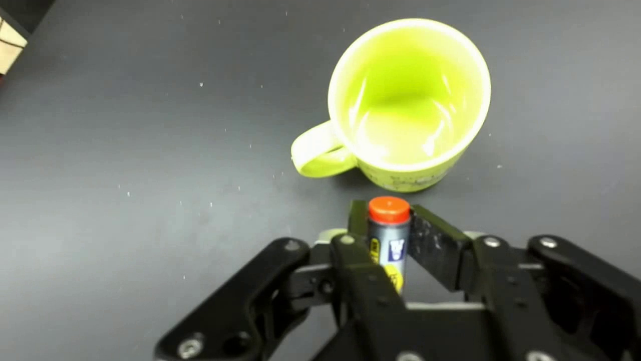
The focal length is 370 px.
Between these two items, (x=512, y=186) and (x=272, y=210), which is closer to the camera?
(x=512, y=186)

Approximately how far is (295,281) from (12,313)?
37.4 cm

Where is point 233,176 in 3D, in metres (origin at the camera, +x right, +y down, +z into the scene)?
(-0.077, -0.005, 0.314)

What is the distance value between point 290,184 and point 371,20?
15.3 centimetres

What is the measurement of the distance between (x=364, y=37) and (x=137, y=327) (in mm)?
293

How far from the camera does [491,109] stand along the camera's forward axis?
0.278 m

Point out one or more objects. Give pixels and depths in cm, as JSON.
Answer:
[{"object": "empty mug", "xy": [408, 105], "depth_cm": 26.8}, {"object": "table", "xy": [165, 200], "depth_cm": 32.4}]

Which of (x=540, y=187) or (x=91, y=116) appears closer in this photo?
(x=540, y=187)

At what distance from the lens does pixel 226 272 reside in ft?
0.992

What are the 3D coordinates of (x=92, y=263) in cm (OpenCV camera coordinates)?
(-20.7, 7.3, 33.1)

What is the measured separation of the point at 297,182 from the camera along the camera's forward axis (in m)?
0.302

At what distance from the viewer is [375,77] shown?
235mm

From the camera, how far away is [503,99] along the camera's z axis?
0.908ft

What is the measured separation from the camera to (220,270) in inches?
12.00

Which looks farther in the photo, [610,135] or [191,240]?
[191,240]

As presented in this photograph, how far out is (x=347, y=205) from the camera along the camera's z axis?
11.35 inches

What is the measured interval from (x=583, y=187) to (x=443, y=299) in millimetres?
215

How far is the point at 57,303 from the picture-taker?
1.090 feet
